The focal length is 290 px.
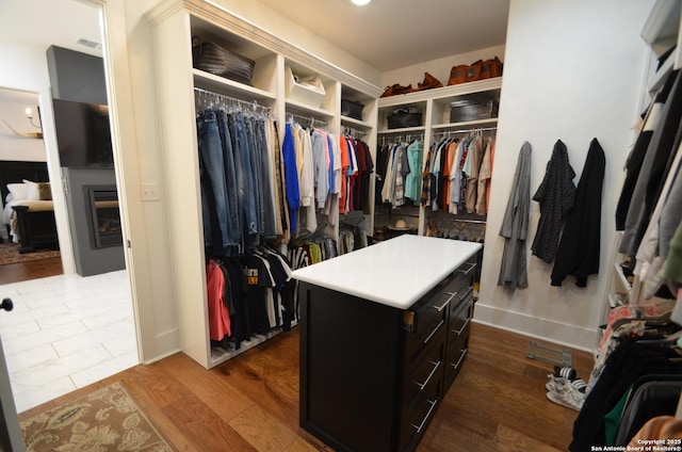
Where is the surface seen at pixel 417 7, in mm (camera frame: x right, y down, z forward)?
(647, -1850, 2467)

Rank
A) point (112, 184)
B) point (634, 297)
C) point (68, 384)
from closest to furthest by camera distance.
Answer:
point (634, 297) → point (68, 384) → point (112, 184)

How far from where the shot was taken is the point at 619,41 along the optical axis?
6.73 feet

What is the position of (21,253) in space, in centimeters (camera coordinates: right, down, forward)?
(-516, 44, 470)

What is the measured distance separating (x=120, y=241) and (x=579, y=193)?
524 cm

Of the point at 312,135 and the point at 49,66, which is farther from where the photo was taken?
the point at 49,66

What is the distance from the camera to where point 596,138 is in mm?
2184

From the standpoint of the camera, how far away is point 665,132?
101 centimetres

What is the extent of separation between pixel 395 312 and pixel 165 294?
1.80 meters

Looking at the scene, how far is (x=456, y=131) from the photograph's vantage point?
3447mm

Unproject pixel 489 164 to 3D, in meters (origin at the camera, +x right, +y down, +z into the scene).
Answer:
(1.47, -0.61, 2.87)

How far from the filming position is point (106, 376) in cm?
195

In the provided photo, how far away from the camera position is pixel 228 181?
1.94 meters

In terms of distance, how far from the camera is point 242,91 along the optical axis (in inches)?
84.7

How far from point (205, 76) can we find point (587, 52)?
2.74m

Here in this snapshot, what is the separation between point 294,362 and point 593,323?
7.87ft

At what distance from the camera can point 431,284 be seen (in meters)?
1.25

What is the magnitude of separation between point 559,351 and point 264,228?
8.30ft

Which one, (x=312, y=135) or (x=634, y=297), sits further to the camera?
(x=312, y=135)

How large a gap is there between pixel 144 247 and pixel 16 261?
14.0ft

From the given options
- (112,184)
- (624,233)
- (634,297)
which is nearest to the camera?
(624,233)

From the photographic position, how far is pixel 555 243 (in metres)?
2.36

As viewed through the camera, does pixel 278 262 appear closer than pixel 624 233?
No
